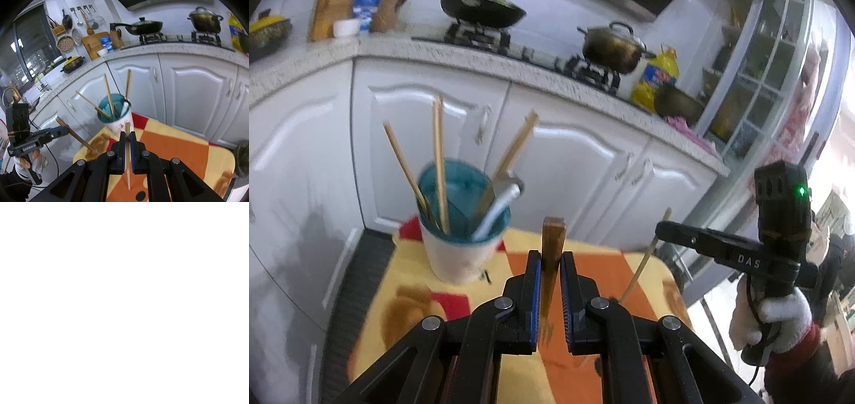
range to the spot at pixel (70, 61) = 754 millimeters.
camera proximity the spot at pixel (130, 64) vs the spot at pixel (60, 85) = The spot at pixel (60, 85).
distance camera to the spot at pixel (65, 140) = 608 millimeters.
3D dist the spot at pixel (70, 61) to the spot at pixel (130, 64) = 630 millimeters.
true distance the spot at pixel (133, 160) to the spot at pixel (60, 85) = 616 millimeters.
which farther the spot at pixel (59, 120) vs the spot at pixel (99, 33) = The spot at pixel (99, 33).
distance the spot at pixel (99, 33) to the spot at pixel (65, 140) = 1125 millimeters.
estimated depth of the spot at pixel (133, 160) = 75 millimeters.
